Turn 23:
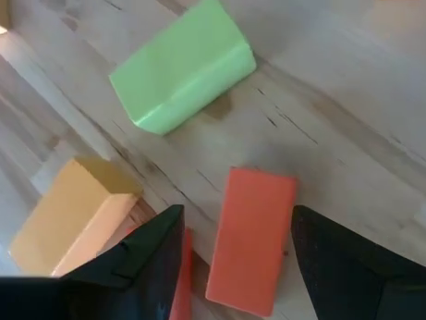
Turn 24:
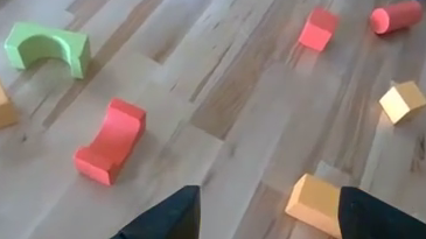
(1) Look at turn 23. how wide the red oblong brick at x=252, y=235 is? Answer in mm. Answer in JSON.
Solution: {"result_mm": 28}
